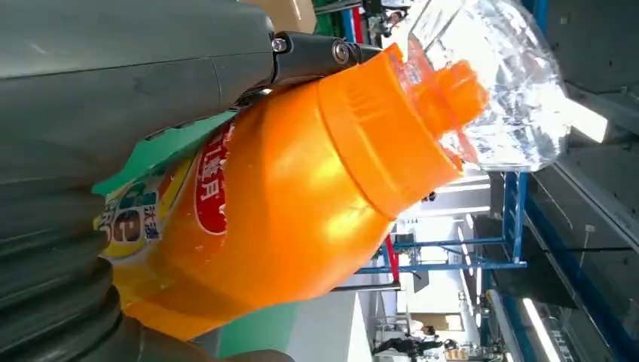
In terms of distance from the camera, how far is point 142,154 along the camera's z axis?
44.6cm

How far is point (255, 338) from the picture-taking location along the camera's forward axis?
677mm

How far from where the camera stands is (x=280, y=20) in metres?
0.783

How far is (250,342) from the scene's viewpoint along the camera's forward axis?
65.8 cm

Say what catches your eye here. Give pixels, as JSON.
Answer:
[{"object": "bottle", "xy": [286, 212]}]
